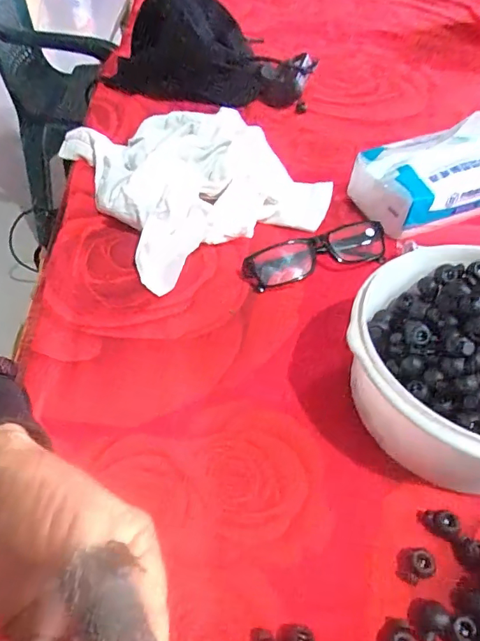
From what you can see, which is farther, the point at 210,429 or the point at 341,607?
the point at 210,429

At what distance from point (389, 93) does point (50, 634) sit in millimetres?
749

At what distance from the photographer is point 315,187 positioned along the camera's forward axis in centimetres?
51.2

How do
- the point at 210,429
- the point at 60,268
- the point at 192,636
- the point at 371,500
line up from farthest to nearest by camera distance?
the point at 60,268, the point at 210,429, the point at 371,500, the point at 192,636

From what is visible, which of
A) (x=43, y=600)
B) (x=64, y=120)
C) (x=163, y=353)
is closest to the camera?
(x=43, y=600)

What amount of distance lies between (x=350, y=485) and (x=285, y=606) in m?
0.08

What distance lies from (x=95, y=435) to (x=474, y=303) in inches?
10.46

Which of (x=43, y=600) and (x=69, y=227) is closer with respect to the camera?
(x=43, y=600)

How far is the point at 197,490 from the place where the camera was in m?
0.28

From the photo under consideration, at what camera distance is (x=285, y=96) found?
2.118 ft

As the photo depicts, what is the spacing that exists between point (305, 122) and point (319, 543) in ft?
1.79

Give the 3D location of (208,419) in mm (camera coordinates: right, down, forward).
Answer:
(-22, 69, 314)

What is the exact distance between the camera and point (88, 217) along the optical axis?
45.5 cm

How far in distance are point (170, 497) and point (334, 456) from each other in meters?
0.11

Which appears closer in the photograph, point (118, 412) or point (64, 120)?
point (118, 412)

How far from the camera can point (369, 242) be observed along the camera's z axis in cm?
43.9

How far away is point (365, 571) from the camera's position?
25.0cm

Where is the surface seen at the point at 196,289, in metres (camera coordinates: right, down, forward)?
(-0.038, -0.026, 0.399)

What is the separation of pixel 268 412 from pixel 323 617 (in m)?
0.13

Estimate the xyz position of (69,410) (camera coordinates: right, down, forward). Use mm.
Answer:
(-117, 62, 314)

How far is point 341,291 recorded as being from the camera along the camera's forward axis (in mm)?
396

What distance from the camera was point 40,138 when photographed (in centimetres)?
100.3

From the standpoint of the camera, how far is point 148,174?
44.6 centimetres
